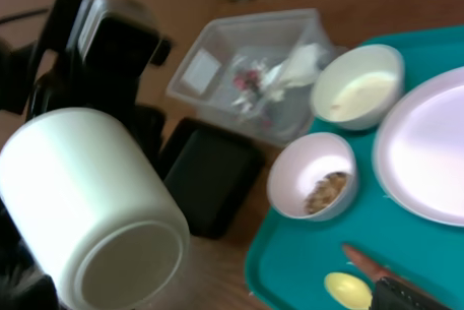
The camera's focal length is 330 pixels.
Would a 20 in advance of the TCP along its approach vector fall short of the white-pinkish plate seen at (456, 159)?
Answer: nope
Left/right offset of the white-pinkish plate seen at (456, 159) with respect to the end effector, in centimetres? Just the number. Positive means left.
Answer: -25.8
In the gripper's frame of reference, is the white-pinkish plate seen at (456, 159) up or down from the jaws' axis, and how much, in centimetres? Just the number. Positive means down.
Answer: 6.1
